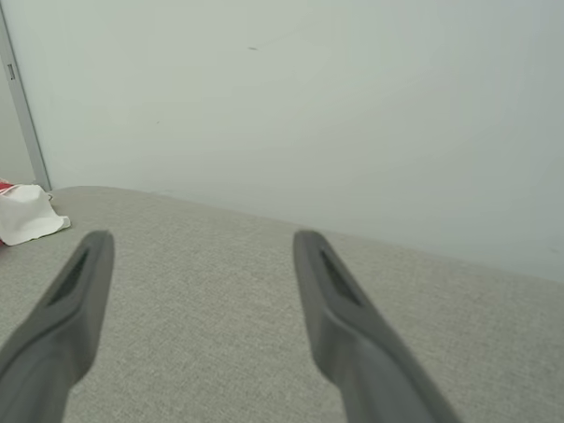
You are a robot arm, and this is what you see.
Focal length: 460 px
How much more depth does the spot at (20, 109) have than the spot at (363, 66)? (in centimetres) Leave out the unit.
36.5
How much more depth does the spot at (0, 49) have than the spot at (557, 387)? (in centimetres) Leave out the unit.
60.5
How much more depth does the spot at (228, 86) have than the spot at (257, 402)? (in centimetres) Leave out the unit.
42.7
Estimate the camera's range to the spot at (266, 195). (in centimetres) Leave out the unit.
72.7
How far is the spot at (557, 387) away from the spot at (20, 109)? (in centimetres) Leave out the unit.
105.2
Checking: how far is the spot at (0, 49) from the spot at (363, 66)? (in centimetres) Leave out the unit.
77.7
